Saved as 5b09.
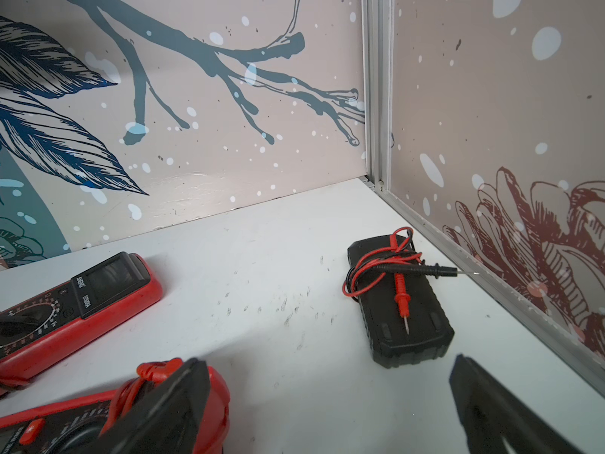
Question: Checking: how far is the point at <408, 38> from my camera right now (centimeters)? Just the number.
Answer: 36.1

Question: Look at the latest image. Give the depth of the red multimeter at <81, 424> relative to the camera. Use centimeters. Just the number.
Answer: 16.4

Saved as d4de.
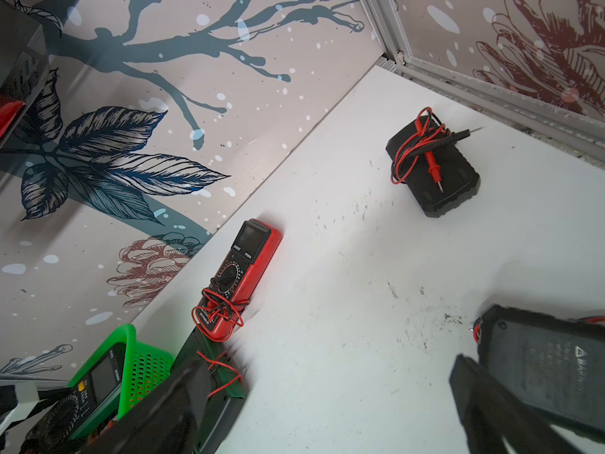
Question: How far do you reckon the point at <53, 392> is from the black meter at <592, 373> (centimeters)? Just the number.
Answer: 66.0

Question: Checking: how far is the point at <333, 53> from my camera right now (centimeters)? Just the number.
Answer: 51.8

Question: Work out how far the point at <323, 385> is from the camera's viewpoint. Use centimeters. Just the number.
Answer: 29.6

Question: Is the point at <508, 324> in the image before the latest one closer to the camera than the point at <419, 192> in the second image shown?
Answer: Yes.

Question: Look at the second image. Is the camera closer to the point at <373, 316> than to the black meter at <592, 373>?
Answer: No.

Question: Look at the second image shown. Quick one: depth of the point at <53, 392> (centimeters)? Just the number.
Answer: 44.3

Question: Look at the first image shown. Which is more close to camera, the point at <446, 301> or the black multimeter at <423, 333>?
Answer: black multimeter at <423, 333>

